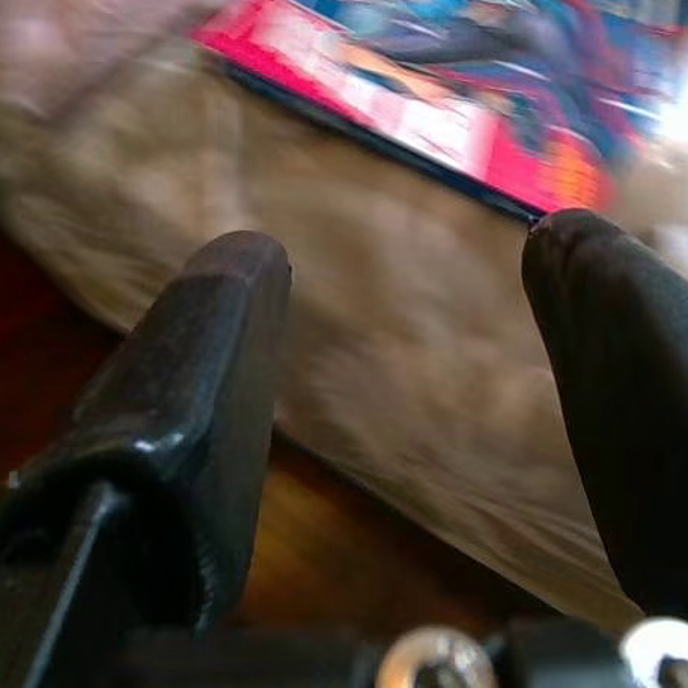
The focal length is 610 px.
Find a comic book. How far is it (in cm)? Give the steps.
Location: (518, 82)
Opposite edges: (225, 11), (657, 119)
Apparent span = √((657 - 225)² + (119 - 11)²) = 445 px
Physical span ≈ 22.4 cm
Depth = focal length × physical span / apparent span = 610 × 22.4 / 445 = 30.7 cm
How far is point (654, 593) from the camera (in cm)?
7.1
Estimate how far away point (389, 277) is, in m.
0.27
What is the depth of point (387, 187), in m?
0.28
